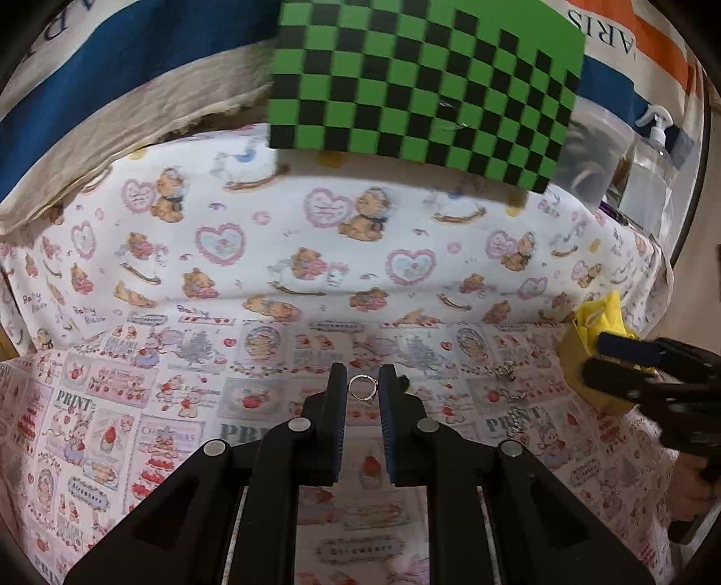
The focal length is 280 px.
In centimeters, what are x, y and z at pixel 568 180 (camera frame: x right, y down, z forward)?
(20.4, -11.6, 19.2)

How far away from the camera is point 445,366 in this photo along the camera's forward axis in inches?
8.14

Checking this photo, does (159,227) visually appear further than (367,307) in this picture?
No

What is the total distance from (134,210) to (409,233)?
19.4cm

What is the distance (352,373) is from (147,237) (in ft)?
0.59

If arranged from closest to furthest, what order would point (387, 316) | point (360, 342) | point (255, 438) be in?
point (255, 438)
point (360, 342)
point (387, 316)

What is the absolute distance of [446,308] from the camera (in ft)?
0.78

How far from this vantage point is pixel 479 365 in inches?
8.32

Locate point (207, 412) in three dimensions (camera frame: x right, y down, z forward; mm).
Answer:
(-95, 70, 144)

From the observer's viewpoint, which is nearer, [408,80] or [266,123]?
[408,80]

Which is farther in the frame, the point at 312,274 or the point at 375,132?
the point at 312,274

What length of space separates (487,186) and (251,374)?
20.6 cm

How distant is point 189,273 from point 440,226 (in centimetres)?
18.2

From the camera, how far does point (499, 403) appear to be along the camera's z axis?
182mm

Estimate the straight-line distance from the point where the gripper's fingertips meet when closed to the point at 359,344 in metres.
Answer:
0.08

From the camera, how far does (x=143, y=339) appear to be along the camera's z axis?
0.592 feet

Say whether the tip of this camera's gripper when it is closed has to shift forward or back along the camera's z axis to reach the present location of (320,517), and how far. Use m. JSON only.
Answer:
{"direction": "back", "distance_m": 0.022}

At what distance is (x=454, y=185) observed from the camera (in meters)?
0.16

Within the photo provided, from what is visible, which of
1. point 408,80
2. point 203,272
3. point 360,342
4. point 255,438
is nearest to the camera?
point 408,80

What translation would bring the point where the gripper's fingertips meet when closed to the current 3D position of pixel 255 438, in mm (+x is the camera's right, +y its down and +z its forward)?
(-59, 45, 7)

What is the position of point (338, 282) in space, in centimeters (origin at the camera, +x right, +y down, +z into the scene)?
(-1.5, -1.3, 19.7)

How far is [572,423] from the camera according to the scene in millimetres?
164

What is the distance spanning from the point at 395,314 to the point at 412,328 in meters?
0.02

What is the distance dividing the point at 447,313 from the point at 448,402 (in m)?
0.09

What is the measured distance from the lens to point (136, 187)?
128 millimetres

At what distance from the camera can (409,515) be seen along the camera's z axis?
11.5 centimetres

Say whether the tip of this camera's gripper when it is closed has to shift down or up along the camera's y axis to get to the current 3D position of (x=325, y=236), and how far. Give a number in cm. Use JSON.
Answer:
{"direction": "up", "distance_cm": 7.5}
